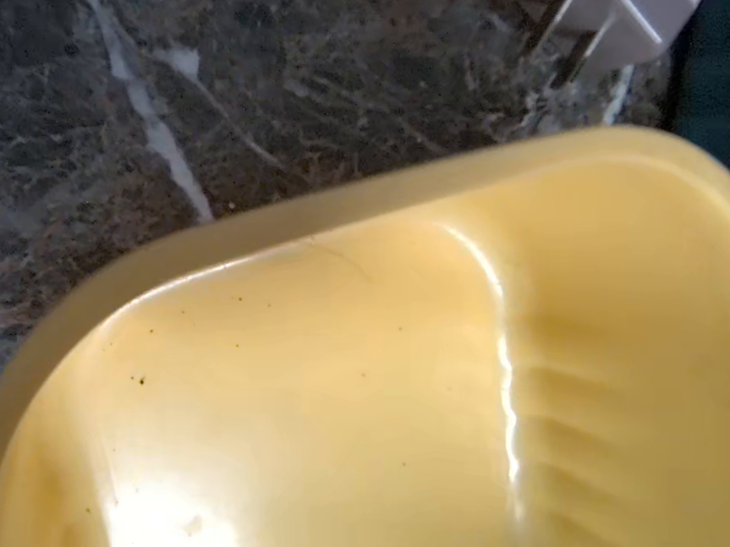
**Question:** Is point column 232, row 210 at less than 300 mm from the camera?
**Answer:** yes

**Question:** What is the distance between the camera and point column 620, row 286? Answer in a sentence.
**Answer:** It's roughly 153 mm from the lens.

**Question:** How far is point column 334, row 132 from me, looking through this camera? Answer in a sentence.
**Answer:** The depth is 160 mm.

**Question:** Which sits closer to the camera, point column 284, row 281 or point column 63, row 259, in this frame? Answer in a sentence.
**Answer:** Point column 63, row 259 sits closer.

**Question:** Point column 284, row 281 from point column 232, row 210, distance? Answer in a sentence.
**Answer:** That's roughly 23 mm.

